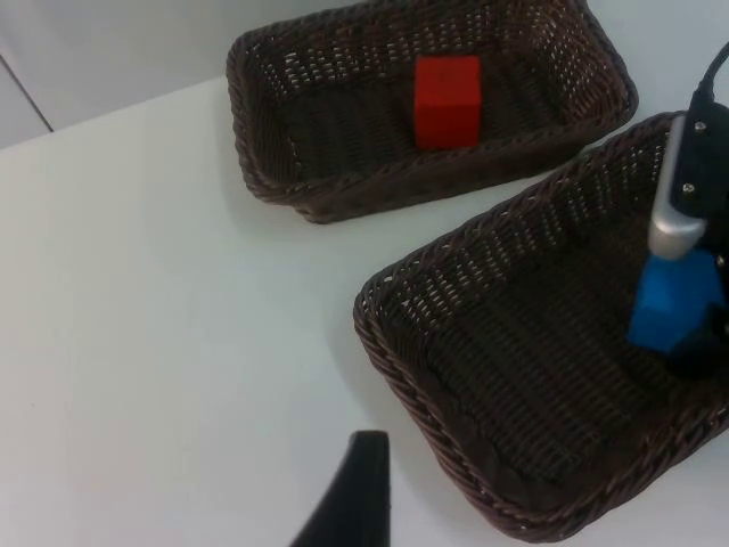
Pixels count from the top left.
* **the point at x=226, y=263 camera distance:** 21.8 inches
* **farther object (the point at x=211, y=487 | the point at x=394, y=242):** the point at x=394, y=242
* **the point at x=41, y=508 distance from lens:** 18.2 inches
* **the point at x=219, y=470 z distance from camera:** 18.2 inches
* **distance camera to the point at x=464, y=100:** 20.6 inches
